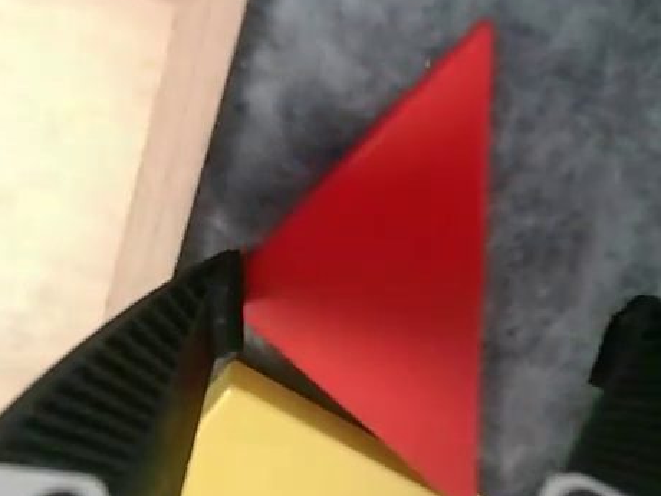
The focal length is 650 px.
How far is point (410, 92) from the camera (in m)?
0.11
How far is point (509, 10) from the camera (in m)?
0.11
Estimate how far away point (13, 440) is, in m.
0.08
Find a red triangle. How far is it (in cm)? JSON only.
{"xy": [367, 282], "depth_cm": 11.7}
